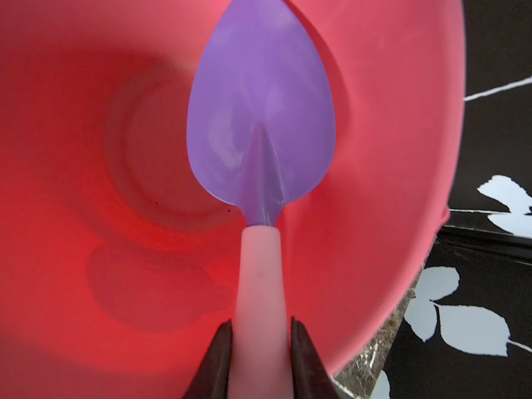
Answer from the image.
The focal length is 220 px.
<question>How far are the gripper fingertips from the purple trowel? Tell me briefly.</question>
<answer>roughly 9.9 centimeters</answer>
